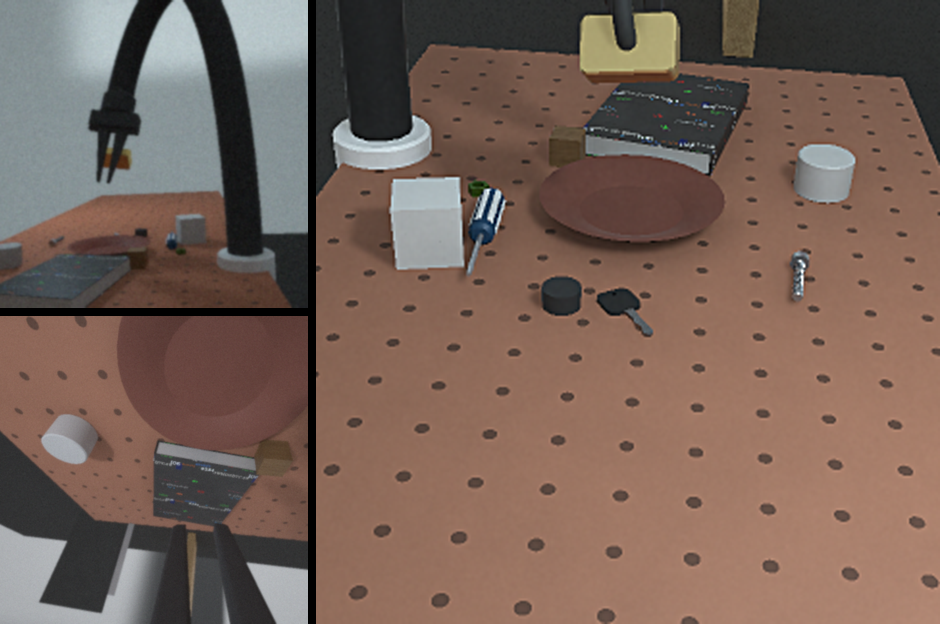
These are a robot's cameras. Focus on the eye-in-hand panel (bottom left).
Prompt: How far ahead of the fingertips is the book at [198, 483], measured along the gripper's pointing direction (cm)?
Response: I'd say 15.0 centimeters.

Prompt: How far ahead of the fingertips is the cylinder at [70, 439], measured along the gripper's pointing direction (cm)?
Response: I'd say 13.4 centimeters.

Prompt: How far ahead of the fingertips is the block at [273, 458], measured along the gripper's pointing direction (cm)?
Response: I'd say 11.2 centimeters.

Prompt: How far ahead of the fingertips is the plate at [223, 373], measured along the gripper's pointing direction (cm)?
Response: I'd say 11.9 centimeters.

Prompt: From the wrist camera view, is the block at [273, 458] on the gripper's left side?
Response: no

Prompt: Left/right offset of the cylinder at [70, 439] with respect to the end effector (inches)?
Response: Best guess: 5.0 inches to the left.

